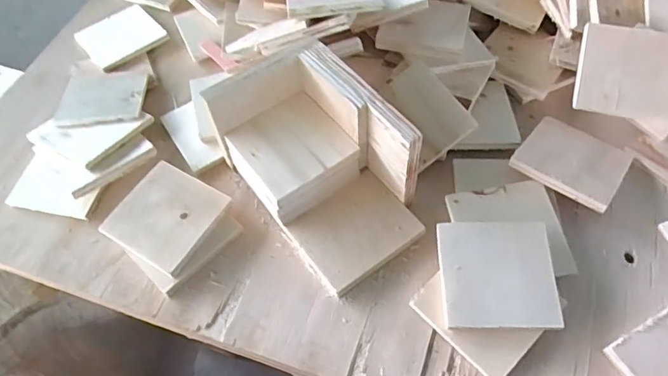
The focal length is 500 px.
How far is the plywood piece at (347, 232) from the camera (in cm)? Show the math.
Endpoints: (310, 264), (399, 199)
Physical span ≈ 10.6 cm
Span in the image = sqrt((399 - 310)^2 + (264 - 199)^2) = 110 px
Depth = focal length * physical span / span in the image = 500 * 10.6 / 110 = 48.2 cm
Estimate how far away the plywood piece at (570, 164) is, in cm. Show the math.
Endpoints: (525, 139), (619, 186)
Physical span ≈ 10.6 cm
Span in the image = sqrt((619 - 525)^2 + (186 - 139)^2) = 105 px
Depth = focal length * physical span / span in the image = 500 * 10.6 / 105 = 50.5 cm
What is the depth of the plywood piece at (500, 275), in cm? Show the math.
Endpoints: (440, 276), (555, 276)
Physical span ≈ 9.8 cm
Span in the image = 555 - 440 = 115 px
Depth = focal length * physical span / span in the image = 500 * 9.8 / 115 = 42.6 cm
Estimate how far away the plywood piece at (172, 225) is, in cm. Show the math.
Endpoints: (194, 177), (133, 254)
Physical span ≈ 9.6 cm
Span in the image = sqrt((194 - 133)^2 + (254 - 177)^2) = 98 px
Depth = focal length * physical span / span in the image = 500 * 9.6 / 98 = 49.0 cm
